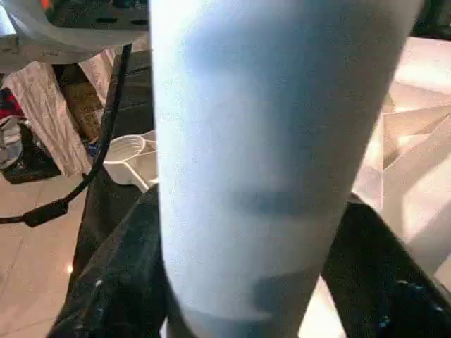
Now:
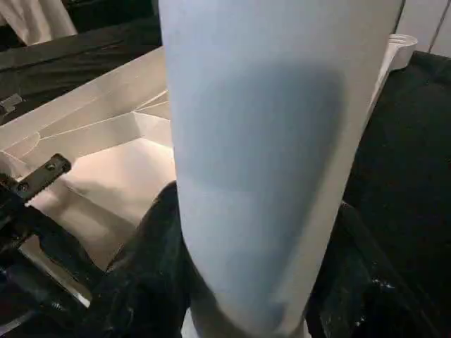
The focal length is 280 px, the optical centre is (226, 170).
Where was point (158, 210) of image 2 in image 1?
on the gripper
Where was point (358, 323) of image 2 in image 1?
on the gripper
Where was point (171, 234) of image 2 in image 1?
on the gripper
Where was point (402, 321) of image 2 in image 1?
on the gripper
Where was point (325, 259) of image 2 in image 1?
on the gripper
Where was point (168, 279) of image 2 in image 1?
on the gripper
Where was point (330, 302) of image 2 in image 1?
on the gripper
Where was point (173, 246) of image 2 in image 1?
on the gripper
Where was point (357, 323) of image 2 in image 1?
on the gripper
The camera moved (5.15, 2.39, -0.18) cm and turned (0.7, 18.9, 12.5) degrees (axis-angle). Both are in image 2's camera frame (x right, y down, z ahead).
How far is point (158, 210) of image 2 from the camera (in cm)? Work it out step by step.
In image 1: it moves with the camera, so can't triangulate
Estimated depth ≈ 7.2 cm
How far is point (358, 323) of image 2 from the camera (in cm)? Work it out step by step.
In image 1: it moves with the camera, so can't triangulate
Estimated depth ≈ 6.0 cm
